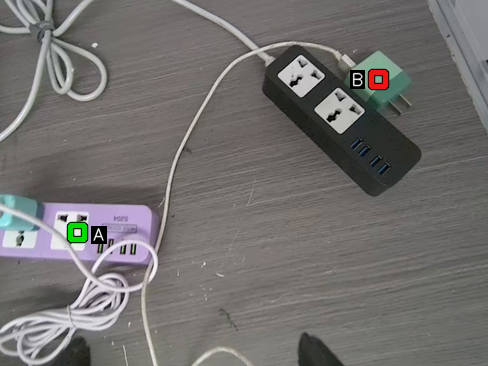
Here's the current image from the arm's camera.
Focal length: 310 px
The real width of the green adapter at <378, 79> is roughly 1.8 inches.
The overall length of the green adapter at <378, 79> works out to 2.7 inches.
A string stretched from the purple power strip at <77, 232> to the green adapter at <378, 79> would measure 12.7 inches.
